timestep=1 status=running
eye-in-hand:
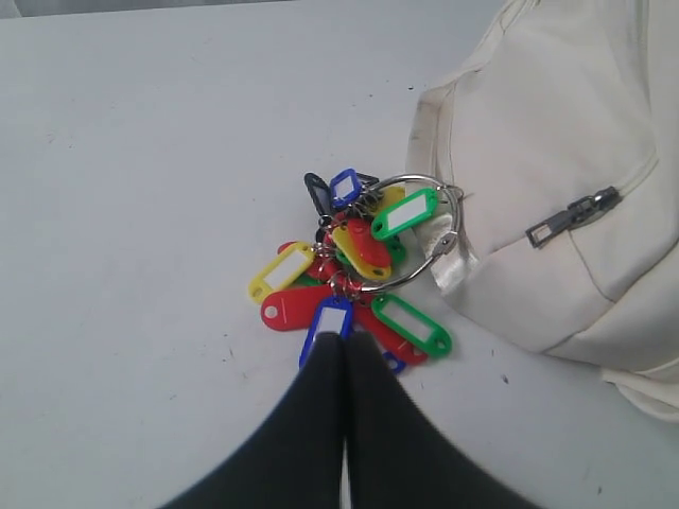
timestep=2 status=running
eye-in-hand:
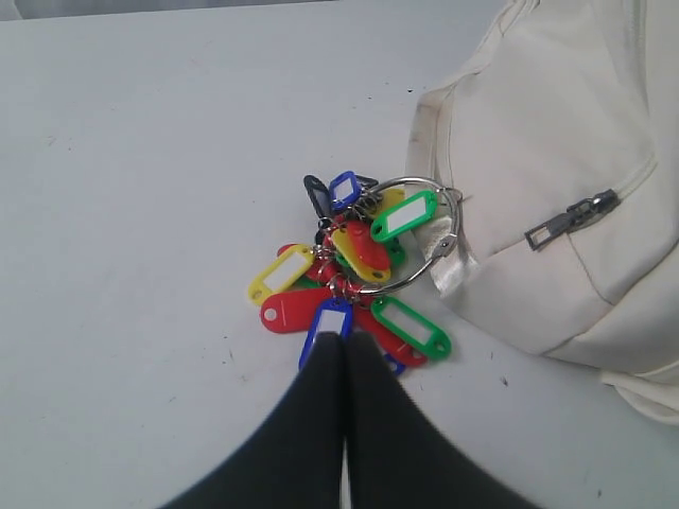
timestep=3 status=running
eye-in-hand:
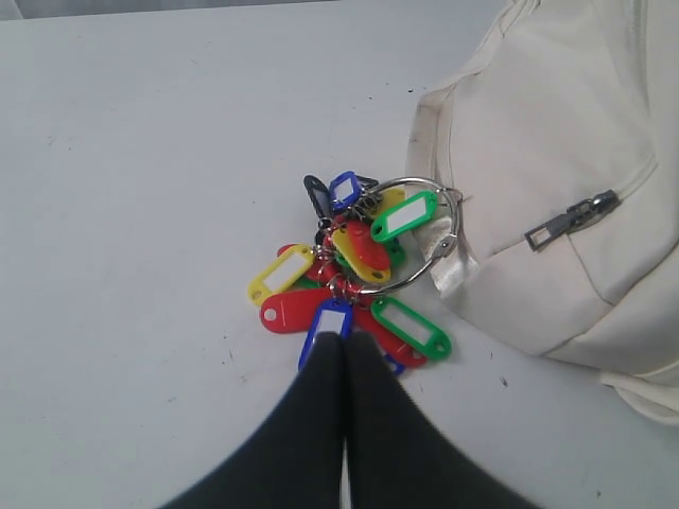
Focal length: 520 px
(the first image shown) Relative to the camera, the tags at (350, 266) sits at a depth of 0.296m.
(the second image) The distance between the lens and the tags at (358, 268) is 0.290m.
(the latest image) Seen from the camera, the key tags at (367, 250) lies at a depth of 0.301m.
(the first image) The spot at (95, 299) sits 0.305m from the camera.
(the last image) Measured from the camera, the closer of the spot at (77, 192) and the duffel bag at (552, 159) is the duffel bag at (552, 159).
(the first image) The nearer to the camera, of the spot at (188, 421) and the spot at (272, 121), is the spot at (188, 421).
